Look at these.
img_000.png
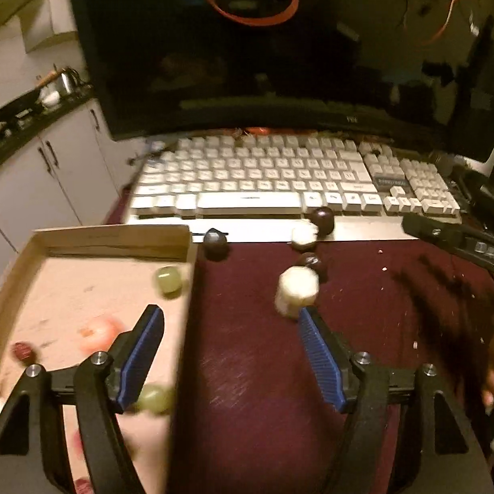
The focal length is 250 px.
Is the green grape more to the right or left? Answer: Left
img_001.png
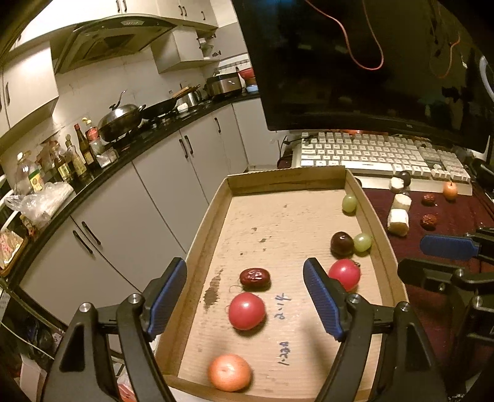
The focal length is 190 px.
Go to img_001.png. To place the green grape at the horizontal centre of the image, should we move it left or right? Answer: Left
